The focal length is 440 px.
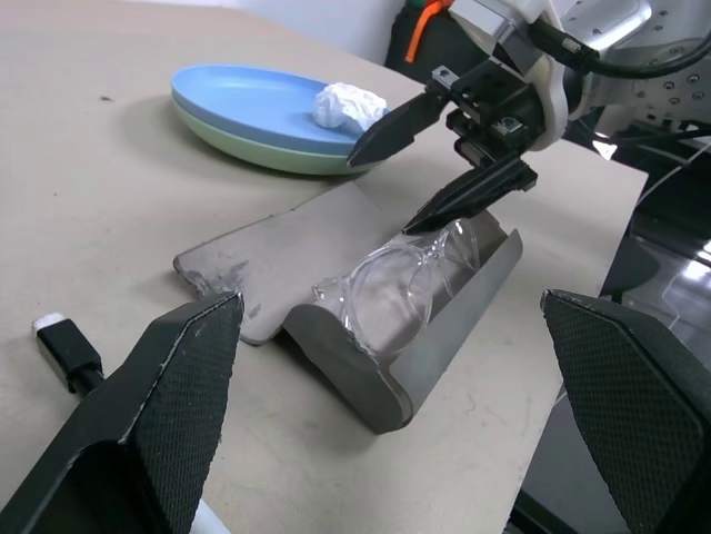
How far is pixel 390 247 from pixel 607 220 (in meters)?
0.28

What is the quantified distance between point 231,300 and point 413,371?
8.4 centimetres

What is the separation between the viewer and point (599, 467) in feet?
0.25

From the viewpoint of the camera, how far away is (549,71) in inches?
8.94

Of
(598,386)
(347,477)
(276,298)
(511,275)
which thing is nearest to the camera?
(598,386)

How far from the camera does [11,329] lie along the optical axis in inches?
5.84

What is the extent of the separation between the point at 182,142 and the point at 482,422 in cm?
25.8

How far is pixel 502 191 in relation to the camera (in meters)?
0.25

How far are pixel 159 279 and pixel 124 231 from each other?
0.127 feet

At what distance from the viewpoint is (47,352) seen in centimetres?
13.0

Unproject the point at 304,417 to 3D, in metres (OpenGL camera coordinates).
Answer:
(-0.018, -0.050, -0.149)

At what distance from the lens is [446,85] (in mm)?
257

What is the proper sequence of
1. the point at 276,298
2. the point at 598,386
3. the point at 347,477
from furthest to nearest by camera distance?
the point at 276,298
the point at 347,477
the point at 598,386

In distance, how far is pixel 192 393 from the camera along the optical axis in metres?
0.07

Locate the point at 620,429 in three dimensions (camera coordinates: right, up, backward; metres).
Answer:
(0.044, -0.027, -0.072)

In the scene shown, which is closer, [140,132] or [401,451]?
[401,451]

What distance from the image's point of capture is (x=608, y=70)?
0.646ft

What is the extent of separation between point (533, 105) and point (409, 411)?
185 mm

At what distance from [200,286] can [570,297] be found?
140 millimetres

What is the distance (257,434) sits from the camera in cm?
13.9

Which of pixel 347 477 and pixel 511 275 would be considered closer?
pixel 347 477

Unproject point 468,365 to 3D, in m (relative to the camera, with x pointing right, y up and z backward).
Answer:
(0.049, -0.042, -0.193)

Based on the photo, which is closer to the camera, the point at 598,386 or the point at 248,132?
the point at 598,386
